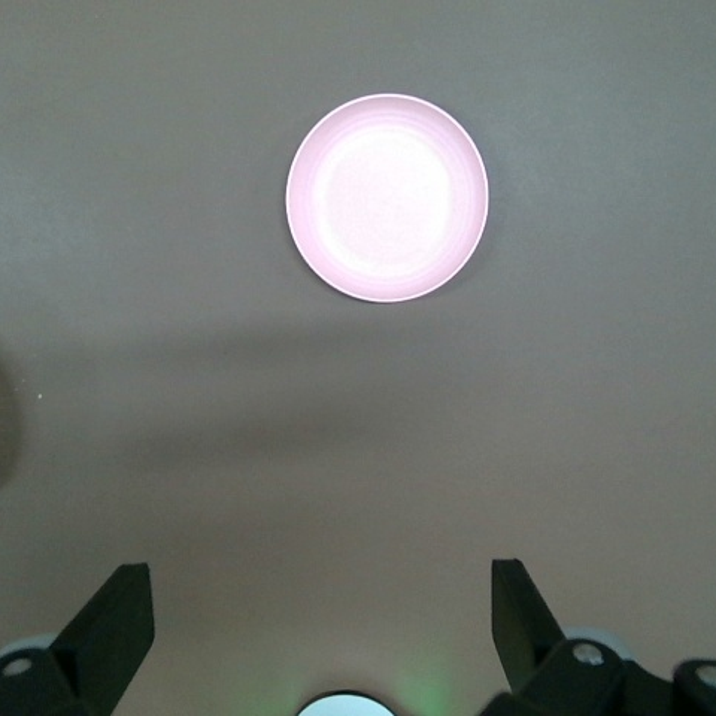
Q1. Checking: how far is the pink plate at (x=388, y=187) from my camera right now?
a. 1102 millimetres
b. 572 millimetres
c. 4087 millimetres
d. 2122 millimetres
A1. b.

Q2. How wide does the pink plate at (x=388, y=187) measure?
a. 195 millimetres
b. 420 millimetres
c. 902 millimetres
A2. a.

